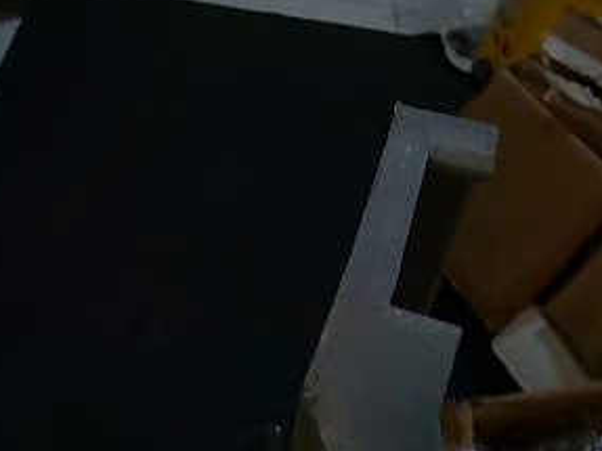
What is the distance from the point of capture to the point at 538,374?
998 mm

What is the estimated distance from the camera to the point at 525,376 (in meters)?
1.01

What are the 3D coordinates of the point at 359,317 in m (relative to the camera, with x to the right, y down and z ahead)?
(0.006, 0.010, 0.089)

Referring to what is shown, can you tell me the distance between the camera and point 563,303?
39.16 inches

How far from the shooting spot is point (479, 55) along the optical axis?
1620 mm

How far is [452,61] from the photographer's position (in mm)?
1624

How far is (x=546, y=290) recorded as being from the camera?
1.04m

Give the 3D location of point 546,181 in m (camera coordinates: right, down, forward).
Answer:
(0.285, -0.049, 1.028)

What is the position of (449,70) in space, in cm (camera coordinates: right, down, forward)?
(26.8, -27.7, 161.8)

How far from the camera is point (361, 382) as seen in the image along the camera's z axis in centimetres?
8.0

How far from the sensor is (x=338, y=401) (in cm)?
7.8

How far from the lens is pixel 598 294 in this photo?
95.7 cm
